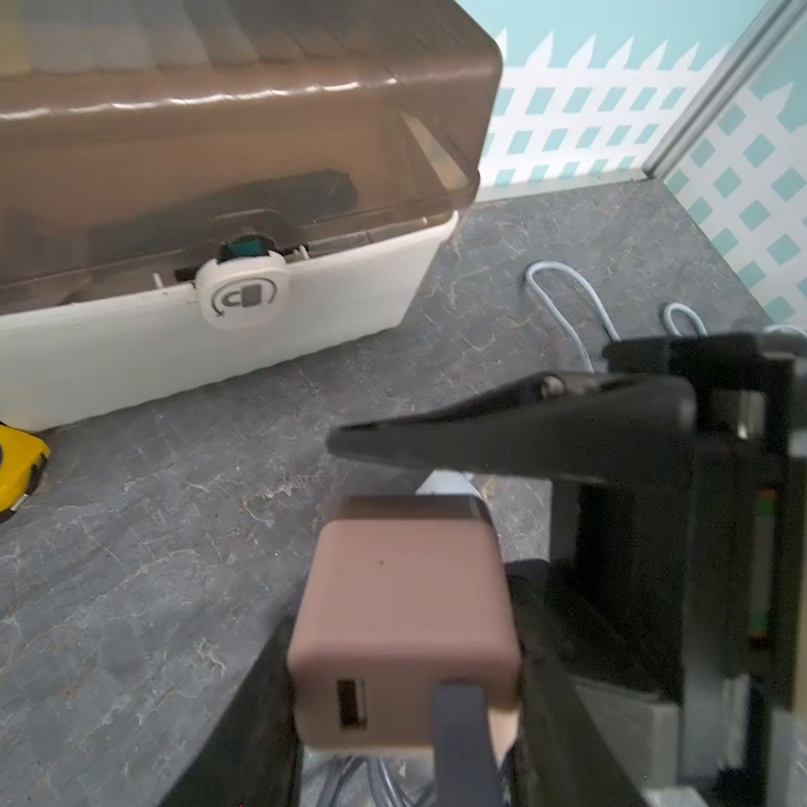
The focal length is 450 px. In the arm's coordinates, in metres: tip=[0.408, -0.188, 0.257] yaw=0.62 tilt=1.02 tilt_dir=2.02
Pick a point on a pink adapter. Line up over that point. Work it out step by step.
Pink adapter: pixel (404, 614)
Going straight down, the gripper lands at: (304, 663)
Offset right in the picture ≈ -0.004 m
Offset up in the picture ≈ 0.004 m
Picture right, in the arm's axes = (cos(yaw), sin(yaw)) = (cos(0.62), sin(0.62)) = (0.814, 0.581)
Picture up, in the arm's axes = (-sin(yaw), cos(yaw)) = (-0.581, 0.814)
Move = offset right × picture right + offset up × picture up = -0.004 × (0.814, 0.581) + 0.004 × (-0.581, 0.814) = (-0.006, 0.001) m
Goal = tip + move = (0.408, -0.188) + (-0.006, 0.001) = (0.402, -0.187) m
Distance to move = √((-0.006)² + 0.001²) = 0.006 m
Lined up before moving (within 0.02 m)? 0.006 < 0.02, so yes
